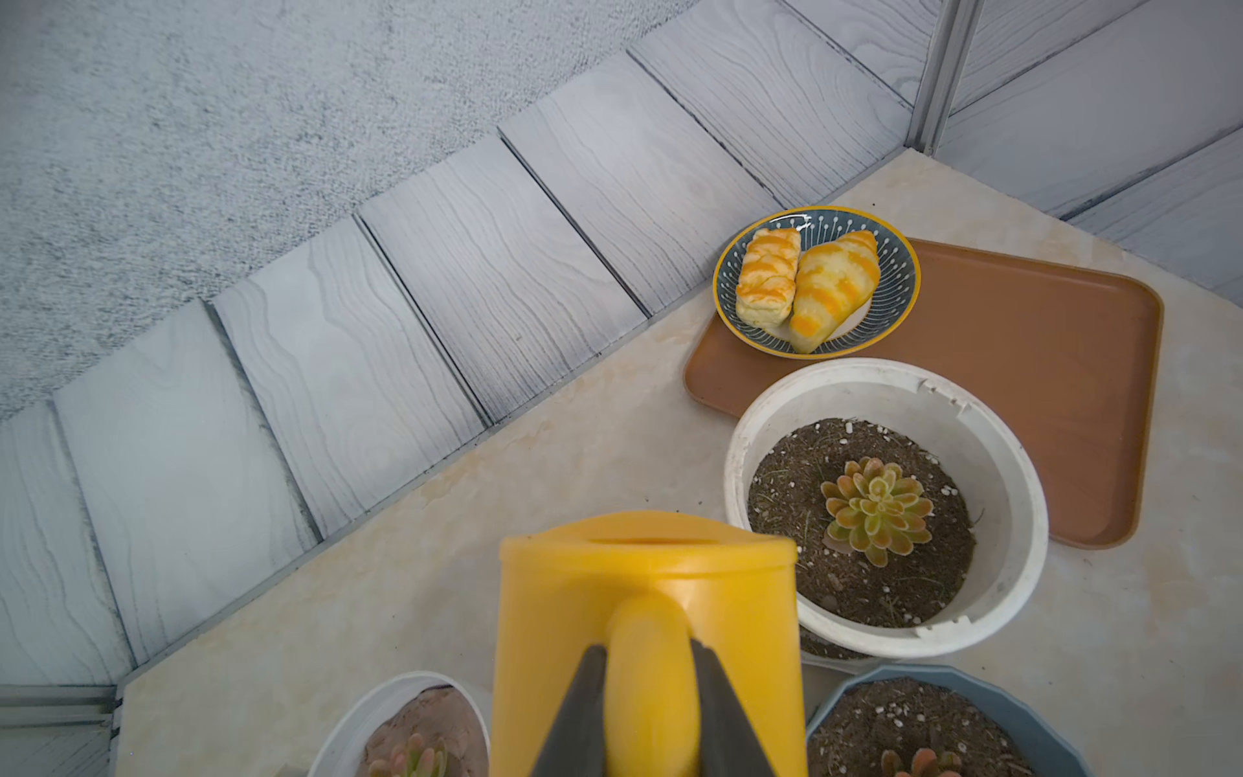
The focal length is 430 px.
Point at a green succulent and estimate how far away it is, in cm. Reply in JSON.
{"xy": [878, 508], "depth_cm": 26.4}
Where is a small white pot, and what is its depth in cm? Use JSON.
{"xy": [895, 395], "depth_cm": 28.4}
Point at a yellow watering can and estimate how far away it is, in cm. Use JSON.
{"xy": [649, 681], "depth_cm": 6.2}
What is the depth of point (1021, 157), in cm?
50.1
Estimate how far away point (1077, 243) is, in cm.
45.2
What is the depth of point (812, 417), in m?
0.319
